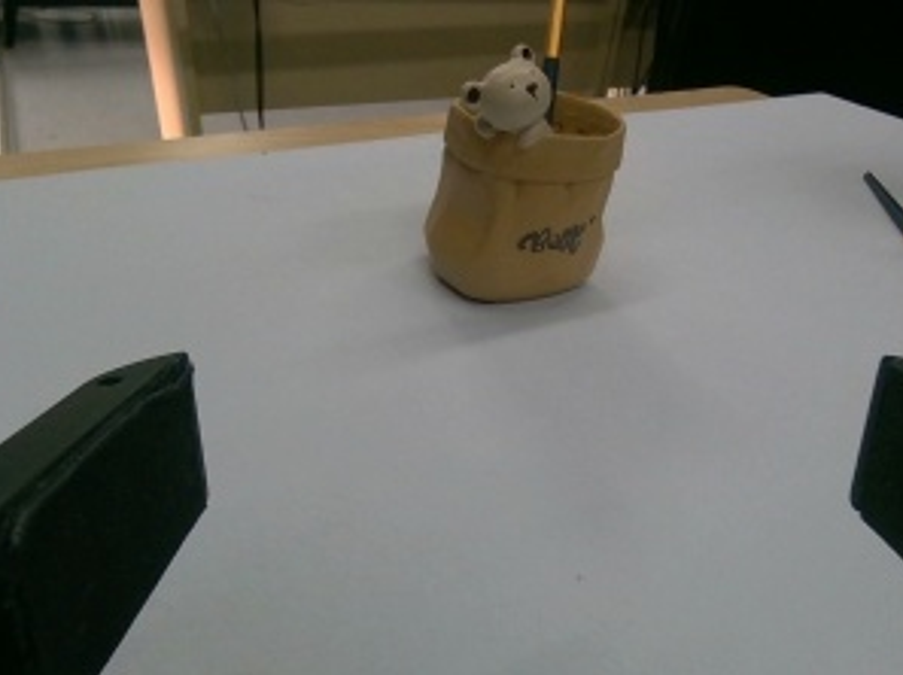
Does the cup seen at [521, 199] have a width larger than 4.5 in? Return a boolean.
false
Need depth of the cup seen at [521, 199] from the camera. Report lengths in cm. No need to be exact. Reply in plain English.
In this image, the depth of the cup seen at [521, 199] is roughly 27 cm.
